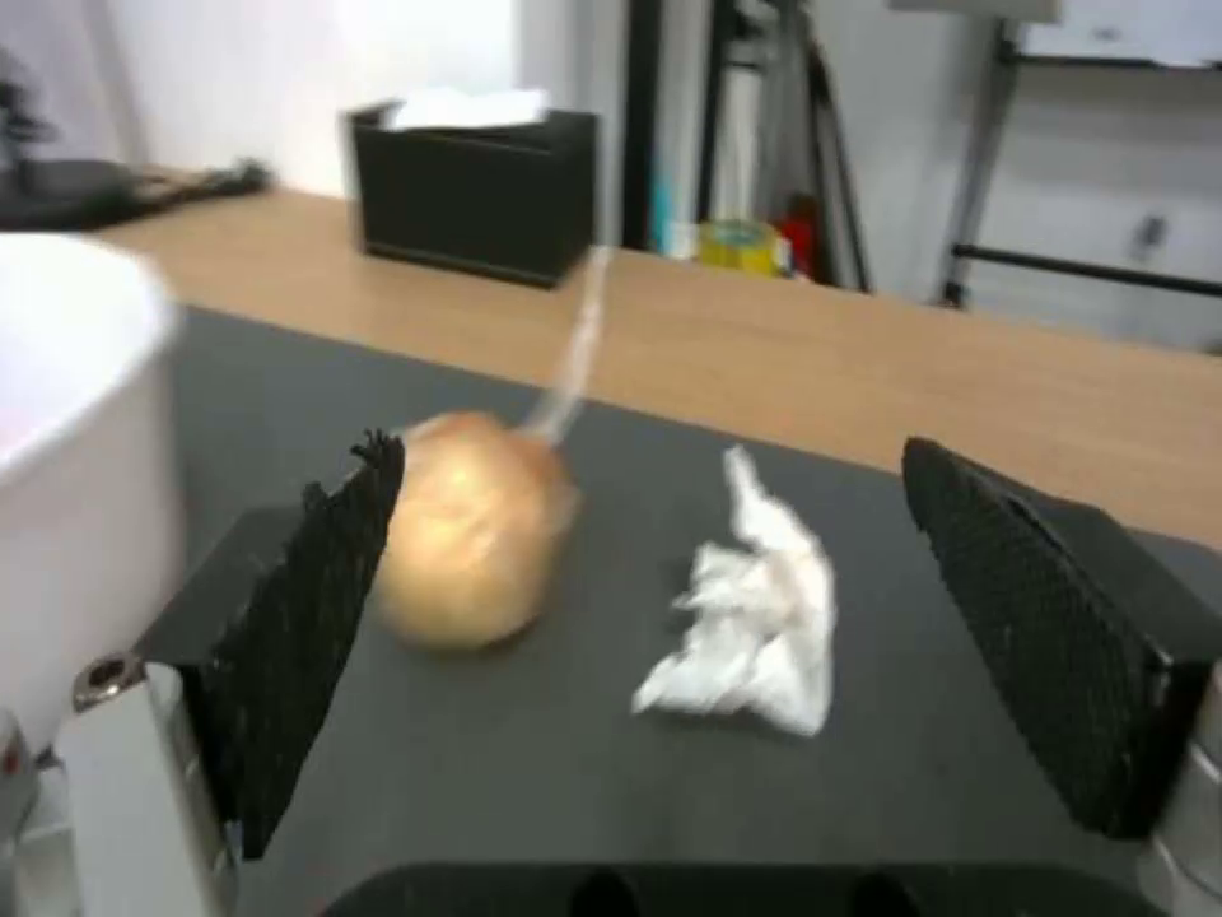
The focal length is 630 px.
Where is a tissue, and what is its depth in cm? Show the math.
Location: (750, 624)
Edge pixels: (689, 579), (834, 634)
Span in pixels = sqrt((834 - 689)^2 + (634 - 579)^2) = 155 px
True span ≈ 5.7 cm
Distance = focal length * true span / span in pixels = 630 * 5.7 / 155 = 23.2 cm
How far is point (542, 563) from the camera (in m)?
0.26
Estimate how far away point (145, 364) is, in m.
0.23
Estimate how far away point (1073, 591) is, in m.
0.08
